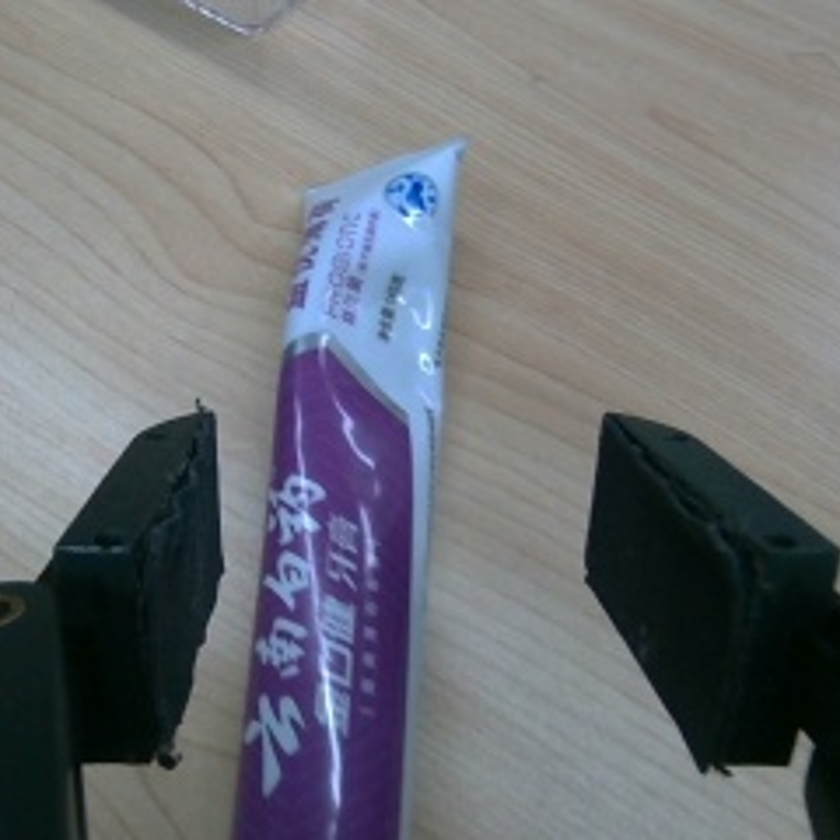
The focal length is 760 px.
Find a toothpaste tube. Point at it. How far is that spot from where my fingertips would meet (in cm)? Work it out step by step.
Where the fingertips would meet: pixel (401, 463), depth ~ 11.2 cm
Toothpaste tube: pixel (341, 603), depth ~ 13.5 cm
Forward = object depth - fingertip depth = 13.5 - 11.2 = 2.3 cm
Right of the fingertips ~ -0.9 cm
Down from the fingertips ~ 2.6 cm
Distance = sqrt(forward**2 + right**2 + down**2) = sqrt(2.3**2 + (-0.9)**2 + 2.6**2) = 3.6 cm
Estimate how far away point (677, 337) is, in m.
0.20
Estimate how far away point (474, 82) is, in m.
0.23
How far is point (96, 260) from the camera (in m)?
0.19
